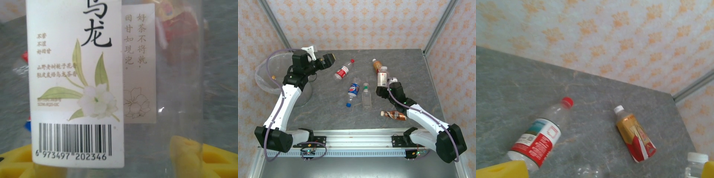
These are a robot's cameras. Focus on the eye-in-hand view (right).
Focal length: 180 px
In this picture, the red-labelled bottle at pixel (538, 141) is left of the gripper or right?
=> Left.
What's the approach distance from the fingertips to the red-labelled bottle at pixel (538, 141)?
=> 207 millimeters.
